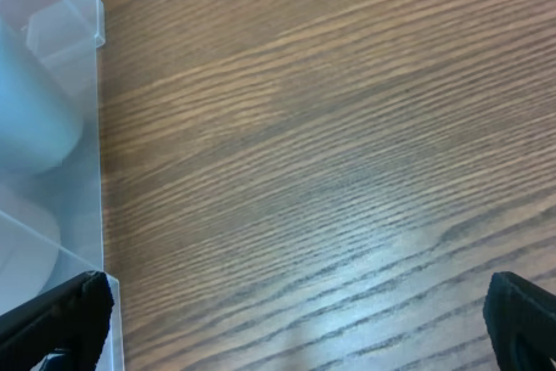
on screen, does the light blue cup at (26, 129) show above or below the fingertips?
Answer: above
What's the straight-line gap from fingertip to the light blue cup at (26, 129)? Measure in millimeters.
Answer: 182
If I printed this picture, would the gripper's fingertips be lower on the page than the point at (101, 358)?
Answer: no
